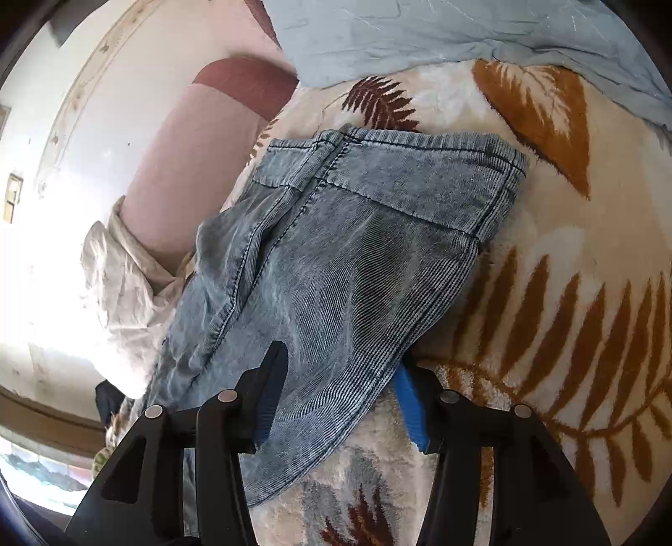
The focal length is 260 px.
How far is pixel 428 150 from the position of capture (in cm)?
14.0

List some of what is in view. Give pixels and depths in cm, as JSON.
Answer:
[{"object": "pants", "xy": [348, 273], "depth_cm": 14.1}]

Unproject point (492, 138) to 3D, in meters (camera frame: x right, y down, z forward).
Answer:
(0.082, -0.073, 0.101)

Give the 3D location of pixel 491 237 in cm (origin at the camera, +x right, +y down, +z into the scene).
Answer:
(7.4, -2.1, 10.5)

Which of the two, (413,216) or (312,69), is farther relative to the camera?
(312,69)

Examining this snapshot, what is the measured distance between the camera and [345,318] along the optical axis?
0.130 m

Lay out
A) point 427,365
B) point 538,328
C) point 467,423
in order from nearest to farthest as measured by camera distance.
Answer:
point 467,423 → point 538,328 → point 427,365

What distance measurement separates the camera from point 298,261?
17.8cm

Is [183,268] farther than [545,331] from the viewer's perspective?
Yes

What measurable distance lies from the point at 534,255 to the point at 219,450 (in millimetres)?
140

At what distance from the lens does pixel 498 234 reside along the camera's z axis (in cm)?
10.7

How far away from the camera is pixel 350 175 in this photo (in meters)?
0.183

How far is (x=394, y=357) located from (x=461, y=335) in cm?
3.3

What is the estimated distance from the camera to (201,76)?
342 millimetres

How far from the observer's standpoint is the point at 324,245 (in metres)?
0.170

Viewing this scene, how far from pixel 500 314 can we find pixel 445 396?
4.8 cm

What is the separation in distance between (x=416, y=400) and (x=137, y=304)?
1.651 ft

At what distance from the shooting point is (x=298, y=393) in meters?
0.146
